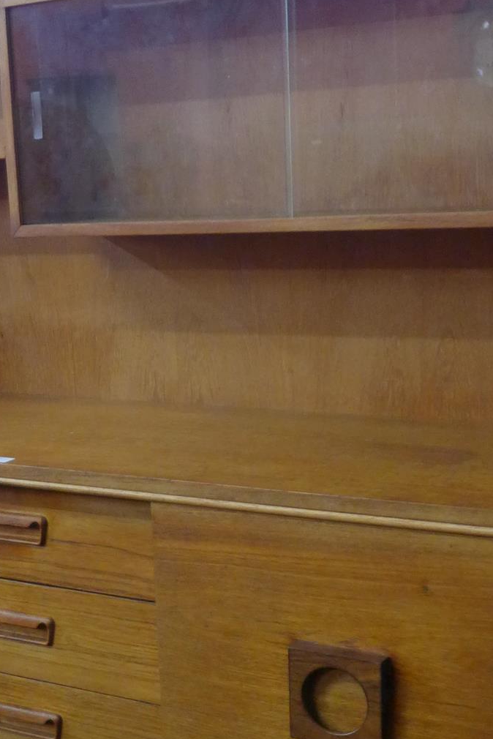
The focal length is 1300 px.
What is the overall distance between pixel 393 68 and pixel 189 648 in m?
0.87

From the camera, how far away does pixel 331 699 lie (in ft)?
4.94

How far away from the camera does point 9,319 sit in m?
2.31

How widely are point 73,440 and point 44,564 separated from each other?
22cm

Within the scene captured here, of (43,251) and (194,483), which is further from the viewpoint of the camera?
(43,251)

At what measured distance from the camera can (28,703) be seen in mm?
1773

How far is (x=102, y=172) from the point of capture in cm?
209

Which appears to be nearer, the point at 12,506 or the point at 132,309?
the point at 12,506

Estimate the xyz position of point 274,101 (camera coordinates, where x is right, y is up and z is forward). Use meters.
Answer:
(0.04, 0.40, 2.01)

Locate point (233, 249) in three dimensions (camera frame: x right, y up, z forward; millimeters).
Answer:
(-22, 186, 2061)

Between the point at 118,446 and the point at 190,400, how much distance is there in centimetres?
33

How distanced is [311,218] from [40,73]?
52cm

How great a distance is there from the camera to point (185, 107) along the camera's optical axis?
207cm

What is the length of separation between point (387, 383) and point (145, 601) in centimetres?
54

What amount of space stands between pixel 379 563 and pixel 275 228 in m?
0.55

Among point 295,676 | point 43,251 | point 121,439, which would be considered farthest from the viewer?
point 43,251

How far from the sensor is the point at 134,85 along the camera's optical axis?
81.9 inches

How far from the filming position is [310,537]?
1.48 metres

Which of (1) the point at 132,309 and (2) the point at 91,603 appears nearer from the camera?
(2) the point at 91,603

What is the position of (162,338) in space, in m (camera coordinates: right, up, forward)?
(-0.14, 0.05, 2.15)

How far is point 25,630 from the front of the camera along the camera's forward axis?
5.74 ft

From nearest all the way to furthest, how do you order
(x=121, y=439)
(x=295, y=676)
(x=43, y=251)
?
(x=295, y=676) < (x=121, y=439) < (x=43, y=251)

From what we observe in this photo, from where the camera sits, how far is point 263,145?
2029mm
